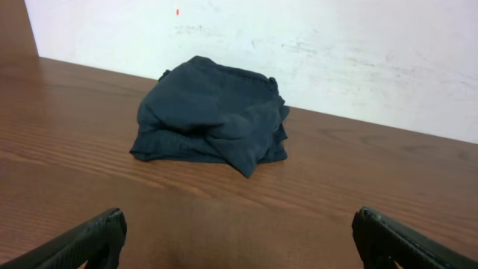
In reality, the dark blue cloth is 22.2 cm wide.
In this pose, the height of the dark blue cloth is 8.4 cm.
